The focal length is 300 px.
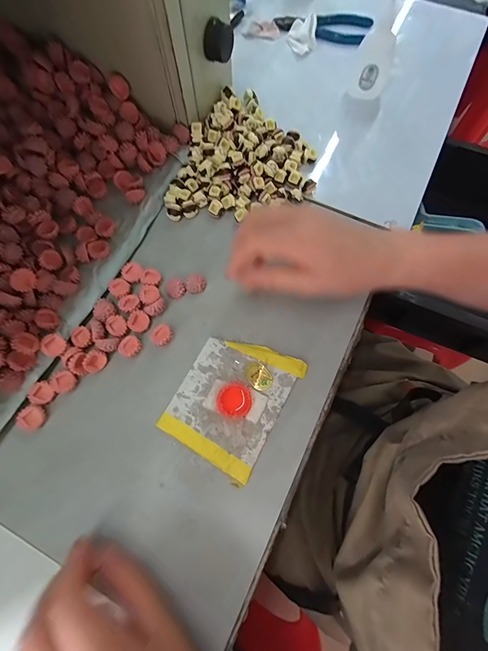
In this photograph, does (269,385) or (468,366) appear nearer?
(269,385)

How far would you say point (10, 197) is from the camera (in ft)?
0.960

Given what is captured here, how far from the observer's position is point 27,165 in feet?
0.966

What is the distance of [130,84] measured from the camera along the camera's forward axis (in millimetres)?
306

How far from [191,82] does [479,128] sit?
152.3 cm

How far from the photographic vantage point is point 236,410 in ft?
0.854

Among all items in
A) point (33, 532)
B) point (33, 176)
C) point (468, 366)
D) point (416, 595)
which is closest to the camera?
point (416, 595)

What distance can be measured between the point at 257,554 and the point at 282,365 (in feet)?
0.497

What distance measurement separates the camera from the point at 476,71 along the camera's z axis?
40.52 inches

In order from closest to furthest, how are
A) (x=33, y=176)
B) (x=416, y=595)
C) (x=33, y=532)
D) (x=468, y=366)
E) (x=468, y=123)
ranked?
(x=416, y=595) < (x=33, y=532) < (x=33, y=176) < (x=468, y=366) < (x=468, y=123)

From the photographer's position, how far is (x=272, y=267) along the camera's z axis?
0.793 feet

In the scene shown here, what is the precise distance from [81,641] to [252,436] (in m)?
0.159

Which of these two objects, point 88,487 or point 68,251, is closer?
point 88,487

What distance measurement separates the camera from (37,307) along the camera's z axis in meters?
0.278

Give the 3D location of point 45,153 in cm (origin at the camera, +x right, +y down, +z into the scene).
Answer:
(-19.8, -17.2, 29.8)

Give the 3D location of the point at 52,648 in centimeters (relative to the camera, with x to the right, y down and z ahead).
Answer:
(-11.0, 18.6, 17.2)

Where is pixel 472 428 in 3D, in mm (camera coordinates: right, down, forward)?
(166, 75, 217)

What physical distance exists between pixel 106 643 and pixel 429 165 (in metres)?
0.512

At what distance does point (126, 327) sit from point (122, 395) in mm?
62

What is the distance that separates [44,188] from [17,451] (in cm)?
25.3

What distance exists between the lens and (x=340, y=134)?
0.363 meters

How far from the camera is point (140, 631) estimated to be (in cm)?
19.3

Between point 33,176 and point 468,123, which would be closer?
point 33,176
